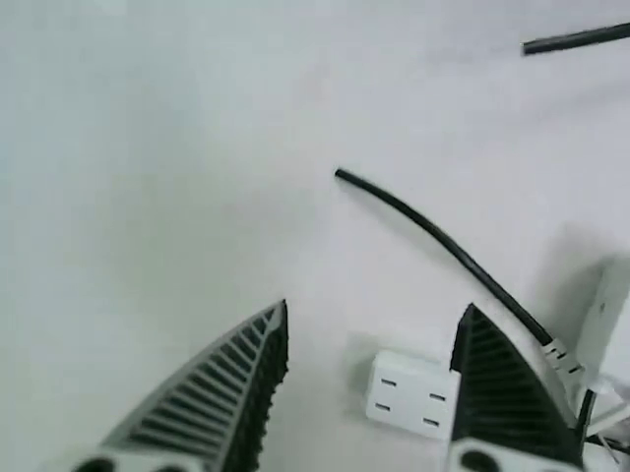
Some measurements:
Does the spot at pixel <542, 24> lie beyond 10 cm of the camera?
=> yes
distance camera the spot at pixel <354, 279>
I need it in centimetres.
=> 22.3 cm
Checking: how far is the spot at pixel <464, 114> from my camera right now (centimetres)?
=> 21.1 cm
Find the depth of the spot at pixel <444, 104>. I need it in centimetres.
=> 21.4 cm
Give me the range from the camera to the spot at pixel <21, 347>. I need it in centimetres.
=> 28.8 cm
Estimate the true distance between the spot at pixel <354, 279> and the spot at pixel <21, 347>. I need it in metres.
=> 0.225 m
